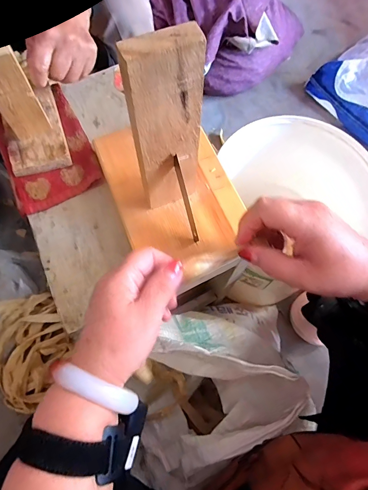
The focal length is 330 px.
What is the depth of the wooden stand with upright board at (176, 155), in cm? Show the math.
Edges: (136, 38), (193, 280)
Real span ≈ 23.4 cm
Span in pixels = √((193 - 136)² + (280 - 38)²) = 249 px
Depth = focal length × real span / span in pixels = 330 × 23.4 / 249 = 31.0 cm
